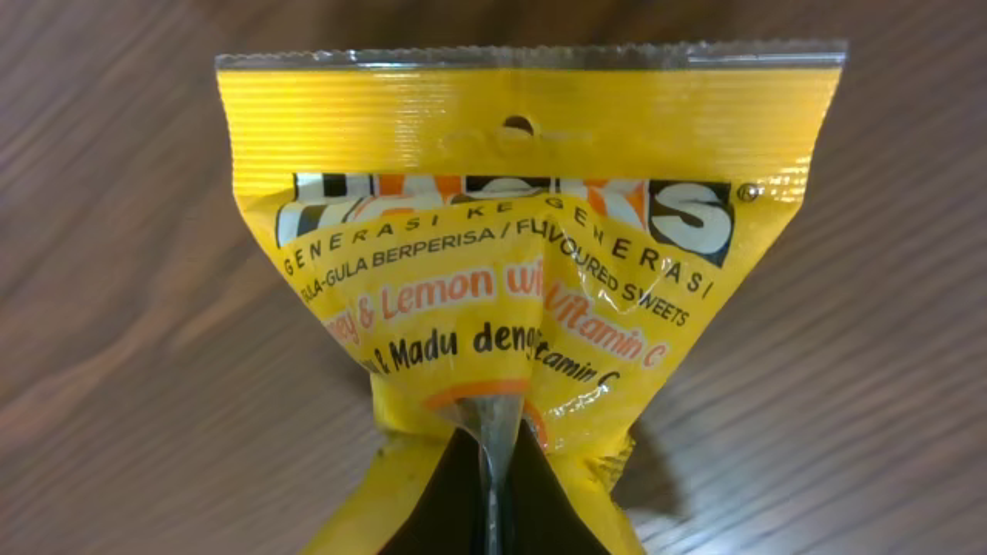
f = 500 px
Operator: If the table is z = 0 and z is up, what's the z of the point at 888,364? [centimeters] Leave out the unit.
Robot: 0.0
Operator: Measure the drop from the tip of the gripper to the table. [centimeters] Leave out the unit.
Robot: 4.1
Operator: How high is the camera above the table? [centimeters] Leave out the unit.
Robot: 12.9
